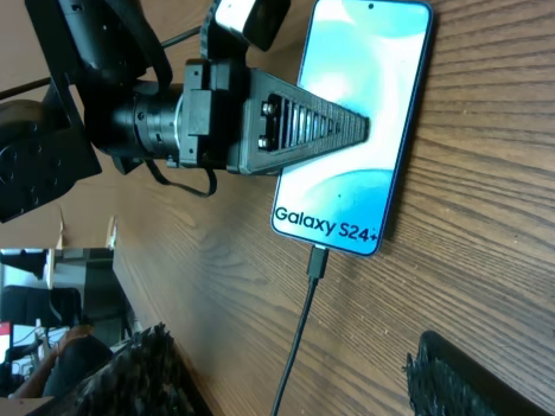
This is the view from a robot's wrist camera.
farther from camera: point (317, 84) or point (528, 162)?
point (317, 84)
farther from camera: point (171, 221) or point (299, 298)?
point (171, 221)
farther from camera: point (81, 161) or point (163, 241)?
point (163, 241)
Let me know the depth of point (285, 192). (in inches)
10.0 inches
Estimate how far point (163, 241) lies from point (285, 192) in the physical scene. (in inches)
16.8 inches
Give me the direct distance from point (317, 84) to point (299, 298). (in inches)
7.0 inches
